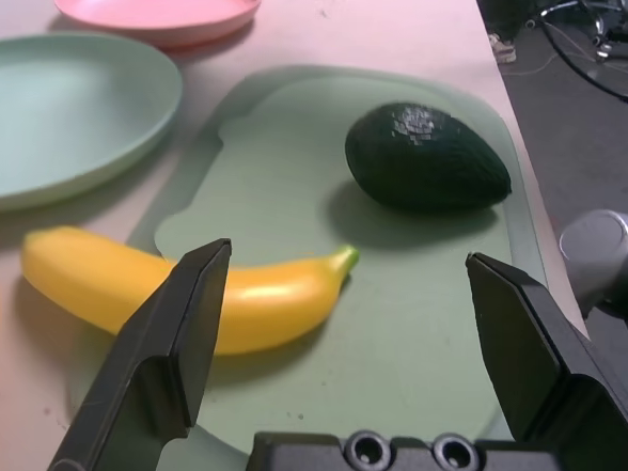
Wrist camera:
What is the depth value of pixel (460, 406), in inches? Round it. Leave out the unit. 7
What's the distance to pixel (462, 177) from the camera position, in inches? Round it. Leave out the unit. 9
What depth would a depth sensor at the camera report for pixel (144, 364), in inches? Round it. Leave out the unit. 3
What's the z-distance of pixel (108, 322) from the camera, in inches? Round it. Leave out the unit. 7
Looking at this photo, what's the depth of pixel (470, 340), in inches? Round it. Leave out the unit. 7
Estimate the distance from the camera to pixel (443, 249). [inches] Round it. Leave out the unit. 9
Work out how far pixel (225, 410) is from the camera's viewpoint. [inches] Round it. Leave out the unit. 6
Between pixel (470, 340) and pixel (225, 410), what's the distance, in inches? Round it. Leave out the unit. 4
